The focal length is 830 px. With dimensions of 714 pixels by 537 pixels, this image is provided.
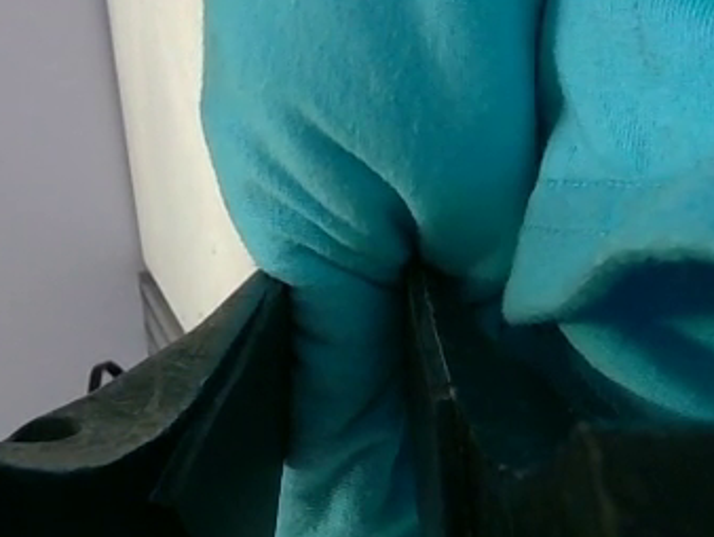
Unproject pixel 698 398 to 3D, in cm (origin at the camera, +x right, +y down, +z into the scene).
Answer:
(3.8, 1.4, 9.3)

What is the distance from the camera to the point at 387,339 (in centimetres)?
13.4

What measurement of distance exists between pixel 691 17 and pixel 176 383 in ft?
0.218

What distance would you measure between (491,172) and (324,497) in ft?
0.203

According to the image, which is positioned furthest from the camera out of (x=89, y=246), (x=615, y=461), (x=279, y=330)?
(x=89, y=246)

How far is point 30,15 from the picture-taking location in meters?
0.591

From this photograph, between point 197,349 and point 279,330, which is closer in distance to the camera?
point 197,349

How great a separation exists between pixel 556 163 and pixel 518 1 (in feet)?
0.070

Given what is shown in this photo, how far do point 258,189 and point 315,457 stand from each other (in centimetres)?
4.5

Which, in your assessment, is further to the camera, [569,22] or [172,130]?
[172,130]

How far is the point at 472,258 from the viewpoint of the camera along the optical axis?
126 millimetres

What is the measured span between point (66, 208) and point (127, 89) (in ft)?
0.406

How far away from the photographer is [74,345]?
67.8 cm

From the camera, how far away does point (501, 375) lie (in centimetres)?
9.3

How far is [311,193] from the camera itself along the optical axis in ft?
0.395

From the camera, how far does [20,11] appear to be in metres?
0.588

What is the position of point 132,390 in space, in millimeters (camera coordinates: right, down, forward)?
(-24, 13, 90)

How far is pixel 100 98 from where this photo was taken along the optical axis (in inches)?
24.66

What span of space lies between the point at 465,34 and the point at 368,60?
0.013 m

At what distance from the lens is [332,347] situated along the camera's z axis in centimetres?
13.2

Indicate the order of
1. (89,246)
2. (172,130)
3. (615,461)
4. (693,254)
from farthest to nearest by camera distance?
(89,246), (172,130), (693,254), (615,461)

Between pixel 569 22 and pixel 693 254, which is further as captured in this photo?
pixel 569 22

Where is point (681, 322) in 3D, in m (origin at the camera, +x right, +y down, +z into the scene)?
(0.037, 0.006, 0.095)
